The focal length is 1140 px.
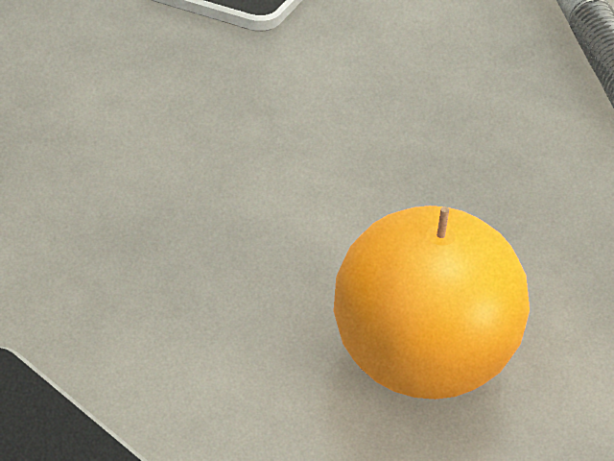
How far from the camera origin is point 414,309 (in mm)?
325

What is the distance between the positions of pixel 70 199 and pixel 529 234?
0.171 metres

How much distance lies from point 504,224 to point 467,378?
104mm

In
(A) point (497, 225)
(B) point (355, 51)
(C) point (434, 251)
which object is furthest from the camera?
(B) point (355, 51)

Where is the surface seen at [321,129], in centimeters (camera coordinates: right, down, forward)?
(0.6, -4.1, 46.4)

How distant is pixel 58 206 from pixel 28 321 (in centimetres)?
5.9

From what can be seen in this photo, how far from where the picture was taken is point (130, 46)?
50.3 centimetres

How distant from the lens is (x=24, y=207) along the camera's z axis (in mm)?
421

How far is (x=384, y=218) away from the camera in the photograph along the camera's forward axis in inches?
13.87

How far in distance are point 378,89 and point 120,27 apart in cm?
12.3

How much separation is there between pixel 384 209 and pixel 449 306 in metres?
0.108

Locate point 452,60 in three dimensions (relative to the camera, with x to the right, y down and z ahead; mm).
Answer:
(64, -75, 505)

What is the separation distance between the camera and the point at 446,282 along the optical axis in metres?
0.326

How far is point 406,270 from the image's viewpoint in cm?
32.9

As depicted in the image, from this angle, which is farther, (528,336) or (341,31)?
(341,31)

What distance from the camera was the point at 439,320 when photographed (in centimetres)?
32.4

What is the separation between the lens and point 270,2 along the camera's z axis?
0.520 m

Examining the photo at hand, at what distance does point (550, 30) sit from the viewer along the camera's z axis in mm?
527

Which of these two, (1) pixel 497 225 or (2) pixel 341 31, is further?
(2) pixel 341 31

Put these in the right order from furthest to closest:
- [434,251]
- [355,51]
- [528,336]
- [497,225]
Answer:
[355,51]
[497,225]
[528,336]
[434,251]

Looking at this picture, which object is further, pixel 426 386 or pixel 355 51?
pixel 355 51

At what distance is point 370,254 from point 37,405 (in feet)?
0.361

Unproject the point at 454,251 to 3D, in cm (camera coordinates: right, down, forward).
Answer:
(4.3, 0.6, 33.1)
